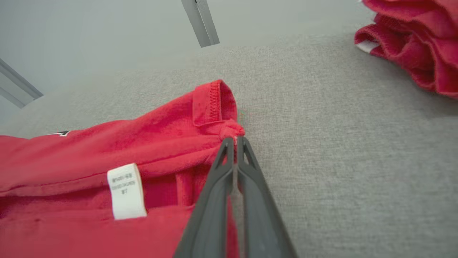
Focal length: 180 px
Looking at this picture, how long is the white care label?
3.2 cm
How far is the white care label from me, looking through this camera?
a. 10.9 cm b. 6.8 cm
a
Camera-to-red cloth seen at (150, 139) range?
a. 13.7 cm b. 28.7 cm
a
